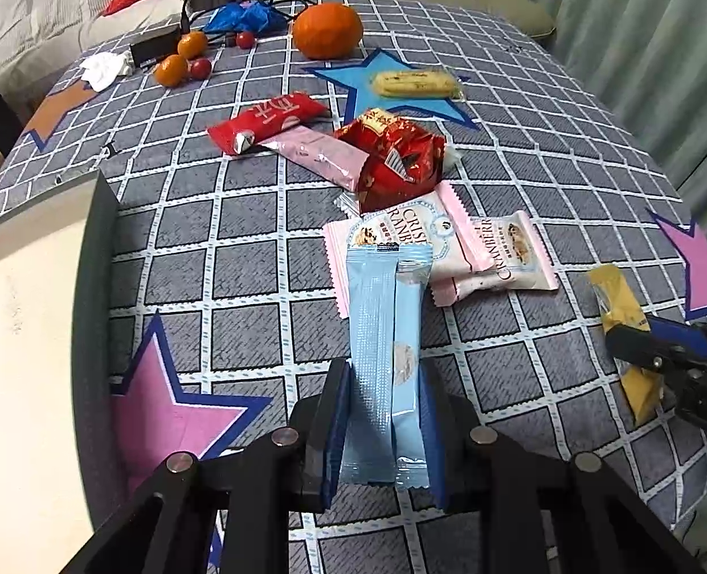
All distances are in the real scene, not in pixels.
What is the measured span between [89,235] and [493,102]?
14.02 inches

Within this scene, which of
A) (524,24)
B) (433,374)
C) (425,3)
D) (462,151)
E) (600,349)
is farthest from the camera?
(524,24)

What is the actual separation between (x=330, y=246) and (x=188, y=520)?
0.159 m

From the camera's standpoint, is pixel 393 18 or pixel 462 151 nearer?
pixel 462 151

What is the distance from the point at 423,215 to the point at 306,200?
0.077m

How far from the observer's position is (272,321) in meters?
0.174

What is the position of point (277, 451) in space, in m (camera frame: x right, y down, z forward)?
(-0.018, 0.038, 0.074)

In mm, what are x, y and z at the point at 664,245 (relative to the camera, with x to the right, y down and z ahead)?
(278, -37, 221)

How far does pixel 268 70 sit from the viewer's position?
11.70 inches

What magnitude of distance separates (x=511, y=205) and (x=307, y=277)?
0.148 metres

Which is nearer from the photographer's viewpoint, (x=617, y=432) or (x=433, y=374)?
(x=433, y=374)

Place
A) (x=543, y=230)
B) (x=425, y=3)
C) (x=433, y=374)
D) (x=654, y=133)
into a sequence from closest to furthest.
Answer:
(x=433, y=374) < (x=543, y=230) < (x=425, y=3) < (x=654, y=133)

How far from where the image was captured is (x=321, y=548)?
118 millimetres

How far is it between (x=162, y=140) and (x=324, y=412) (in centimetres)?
26.6

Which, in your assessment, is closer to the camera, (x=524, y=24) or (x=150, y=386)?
(x=150, y=386)

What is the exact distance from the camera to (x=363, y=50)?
330mm

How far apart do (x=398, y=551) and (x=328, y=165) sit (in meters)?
0.212

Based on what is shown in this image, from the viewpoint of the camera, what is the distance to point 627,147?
0.291 meters

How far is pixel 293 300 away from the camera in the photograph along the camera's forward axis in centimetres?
18.0

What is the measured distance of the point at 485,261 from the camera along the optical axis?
0.570ft

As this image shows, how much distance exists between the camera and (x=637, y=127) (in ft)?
2.117

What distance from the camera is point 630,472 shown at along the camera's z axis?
12.8 centimetres

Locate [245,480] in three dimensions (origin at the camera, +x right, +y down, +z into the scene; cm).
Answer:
(-2.4, 4.1, 6.4)
